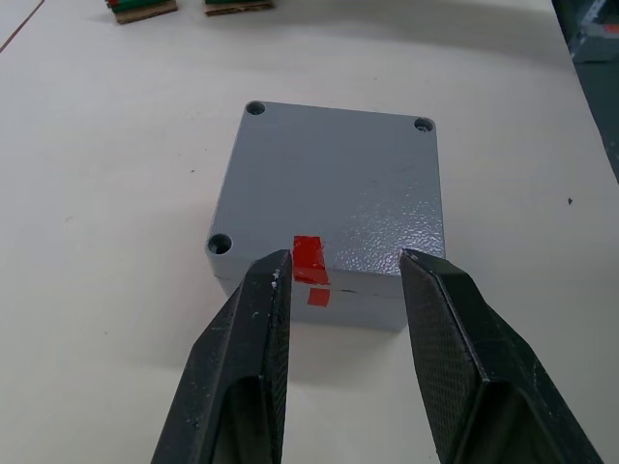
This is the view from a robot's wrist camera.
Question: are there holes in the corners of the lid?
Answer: yes, there are round holes at the corners of the lid.

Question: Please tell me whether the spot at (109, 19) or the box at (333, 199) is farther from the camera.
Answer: the spot at (109, 19)

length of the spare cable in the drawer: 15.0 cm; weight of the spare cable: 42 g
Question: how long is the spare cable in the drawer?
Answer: the spare cable is 15.0 cm long.

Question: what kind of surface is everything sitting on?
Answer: it's a plain, whitish flat surface, like a tabletop.

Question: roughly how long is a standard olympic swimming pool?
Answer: 50 metres

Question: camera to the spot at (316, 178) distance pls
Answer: about 13.3 centimetres

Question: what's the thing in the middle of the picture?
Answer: a grey box

